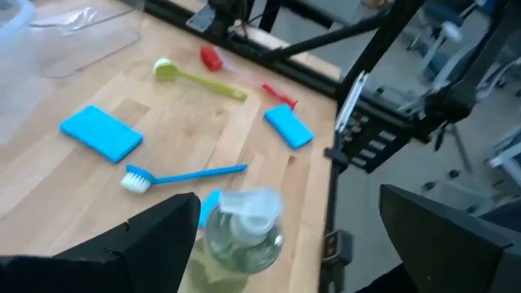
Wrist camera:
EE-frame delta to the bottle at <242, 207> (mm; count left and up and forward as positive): (22, -32, 41)
